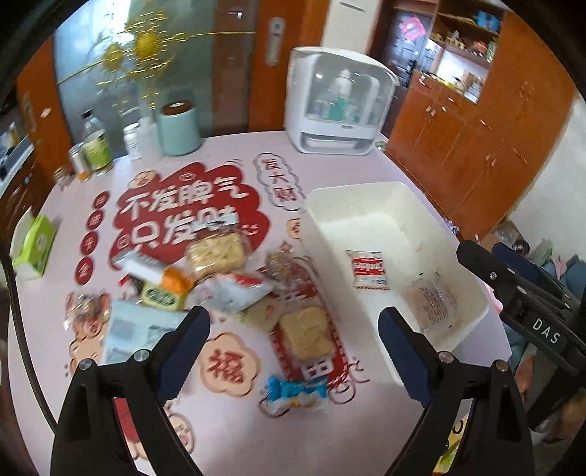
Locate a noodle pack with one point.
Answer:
(216, 250)

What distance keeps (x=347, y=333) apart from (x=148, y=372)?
286 mm

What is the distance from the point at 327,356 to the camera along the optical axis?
11.14 inches

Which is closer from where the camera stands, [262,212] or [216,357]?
[216,357]

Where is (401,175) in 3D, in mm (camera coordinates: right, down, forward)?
(329, -218, 593)

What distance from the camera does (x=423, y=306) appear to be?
1.002 feet

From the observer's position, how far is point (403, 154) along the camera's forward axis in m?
1.866

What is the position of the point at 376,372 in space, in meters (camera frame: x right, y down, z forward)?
(0.107, 0.157, 0.237)

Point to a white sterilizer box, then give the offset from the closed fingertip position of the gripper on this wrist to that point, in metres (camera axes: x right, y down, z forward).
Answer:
(338, 101), offset (0.120, -0.408, 0.346)

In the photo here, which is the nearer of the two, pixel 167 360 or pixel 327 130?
pixel 167 360

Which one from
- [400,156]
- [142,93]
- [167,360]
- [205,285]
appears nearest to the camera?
[167,360]

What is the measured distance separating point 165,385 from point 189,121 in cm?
56.9

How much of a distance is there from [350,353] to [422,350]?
0.247 m

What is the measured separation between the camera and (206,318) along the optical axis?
0.345ft

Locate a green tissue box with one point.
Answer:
(32, 244)

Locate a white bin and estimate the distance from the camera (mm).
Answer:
(429, 219), 369 mm

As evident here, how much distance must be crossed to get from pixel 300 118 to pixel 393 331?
523mm

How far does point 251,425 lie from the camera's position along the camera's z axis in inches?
8.46

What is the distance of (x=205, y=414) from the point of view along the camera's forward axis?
213 millimetres

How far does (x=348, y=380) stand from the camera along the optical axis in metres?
0.266

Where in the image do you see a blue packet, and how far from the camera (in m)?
(296, 393), 0.230 m

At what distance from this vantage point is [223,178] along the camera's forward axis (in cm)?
47.0

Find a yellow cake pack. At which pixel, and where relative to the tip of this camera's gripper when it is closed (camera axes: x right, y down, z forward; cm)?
(306, 331), offset (1.9, 7.3, 14.5)
